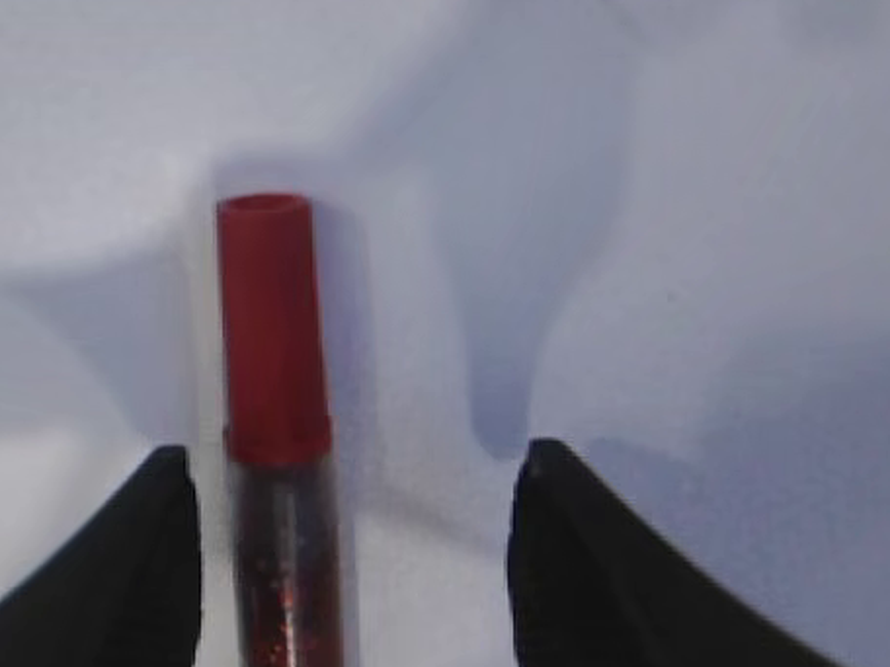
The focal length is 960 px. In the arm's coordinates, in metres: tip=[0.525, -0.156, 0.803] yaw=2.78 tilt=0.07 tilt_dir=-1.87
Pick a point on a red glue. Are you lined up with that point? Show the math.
Red glue: at (272, 346)
Going straight down, the gripper lands at: (349, 451)
Gap right in the picture ~ -0.009 m
Gap up in the picture ~ 0.017 m
Picture right, in the arm's axes = (cos(yaw), sin(yaw)) = (cos(2.78), sin(2.78)) = (-0.935, 0.354)
Picture up, in the arm's axes = (-sin(yaw), cos(yaw)) = (-0.354, -0.935)
Move = gap right * picture right + gap up * picture up = -0.009 * (-0.935, 0.354) + 0.017 * (-0.354, -0.935) = (0.002, -0.019) m
Goal = tip + move = (0.525, -0.156) + (0.002, -0.019) = (0.527, -0.175) m
Distance to move = sqrt(0.002**2 + (-0.019)**2) = 0.019 m
Lined up (within 0.02 m)? 0.019 < 0.02, so yes
